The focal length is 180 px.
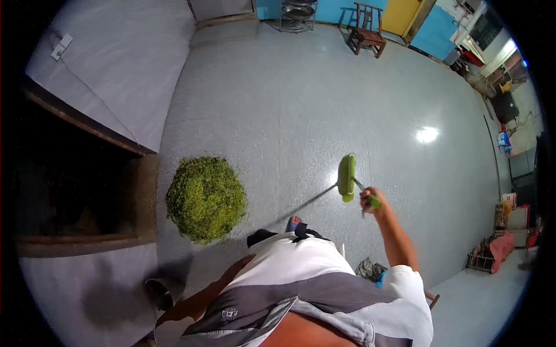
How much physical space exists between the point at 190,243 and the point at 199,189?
571 mm

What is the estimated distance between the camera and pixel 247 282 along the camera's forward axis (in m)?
0.27

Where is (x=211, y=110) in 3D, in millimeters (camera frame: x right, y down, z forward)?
(-642, -638, 1601)

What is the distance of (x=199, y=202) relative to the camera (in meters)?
1.22

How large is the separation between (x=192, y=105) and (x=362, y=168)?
177.7 centimetres

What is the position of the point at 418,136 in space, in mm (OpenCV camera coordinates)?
(1673, -459, 1568)

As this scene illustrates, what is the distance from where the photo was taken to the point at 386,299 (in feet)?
0.61

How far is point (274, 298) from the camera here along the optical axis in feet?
0.71

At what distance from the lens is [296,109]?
1540mm

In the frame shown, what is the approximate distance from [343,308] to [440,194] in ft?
7.45

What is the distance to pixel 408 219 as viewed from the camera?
140.8cm

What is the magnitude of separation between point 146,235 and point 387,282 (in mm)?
1955

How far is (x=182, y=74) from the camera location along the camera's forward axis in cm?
170.3

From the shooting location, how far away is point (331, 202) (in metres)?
1.42

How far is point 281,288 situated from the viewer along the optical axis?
0.788 feet

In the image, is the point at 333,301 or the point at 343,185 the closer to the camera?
the point at 333,301

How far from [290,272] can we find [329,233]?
1.19 m

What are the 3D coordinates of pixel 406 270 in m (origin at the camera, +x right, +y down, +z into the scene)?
(0.279, 0.207, 0.266)

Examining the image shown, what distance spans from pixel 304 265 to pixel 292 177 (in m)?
1.17
